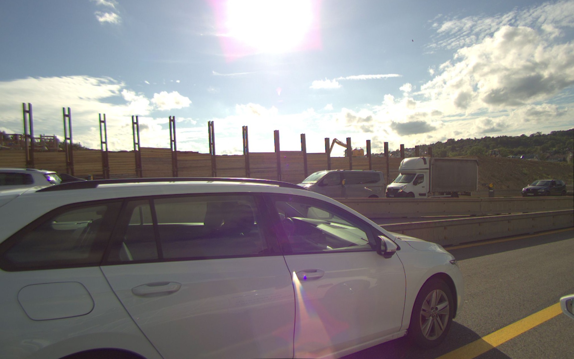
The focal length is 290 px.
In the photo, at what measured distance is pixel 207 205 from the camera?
193cm

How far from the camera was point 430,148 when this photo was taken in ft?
135

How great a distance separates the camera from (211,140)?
79.3 ft

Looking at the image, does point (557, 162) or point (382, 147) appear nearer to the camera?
point (382, 147)

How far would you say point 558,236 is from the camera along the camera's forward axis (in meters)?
8.51

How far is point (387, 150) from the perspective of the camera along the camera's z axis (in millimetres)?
36043

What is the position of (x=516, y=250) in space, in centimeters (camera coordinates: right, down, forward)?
(509, 148, 660)

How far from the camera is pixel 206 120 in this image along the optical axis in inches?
949

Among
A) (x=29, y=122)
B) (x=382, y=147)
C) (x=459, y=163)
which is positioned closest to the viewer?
(x=29, y=122)

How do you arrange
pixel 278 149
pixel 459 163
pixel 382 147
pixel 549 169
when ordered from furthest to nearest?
pixel 549 169
pixel 382 147
pixel 278 149
pixel 459 163

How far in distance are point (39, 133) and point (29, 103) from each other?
18.2 meters

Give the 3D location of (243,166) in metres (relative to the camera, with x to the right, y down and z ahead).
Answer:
(-4.01, -1.24, 25.64)

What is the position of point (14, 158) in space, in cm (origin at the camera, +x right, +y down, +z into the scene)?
(-1648, -137, 1767)

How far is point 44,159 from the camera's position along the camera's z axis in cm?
1844

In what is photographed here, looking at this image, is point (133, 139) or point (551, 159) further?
point (551, 159)

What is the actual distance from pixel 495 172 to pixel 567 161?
143 ft

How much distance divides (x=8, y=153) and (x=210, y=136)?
12.4m

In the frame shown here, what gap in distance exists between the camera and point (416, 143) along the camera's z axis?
39.4 metres

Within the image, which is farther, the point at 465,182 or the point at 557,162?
the point at 557,162

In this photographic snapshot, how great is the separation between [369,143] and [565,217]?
2417 centimetres

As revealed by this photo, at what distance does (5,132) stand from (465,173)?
43.4 m

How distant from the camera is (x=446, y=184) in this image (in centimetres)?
2196

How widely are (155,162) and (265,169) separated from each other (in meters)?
9.28
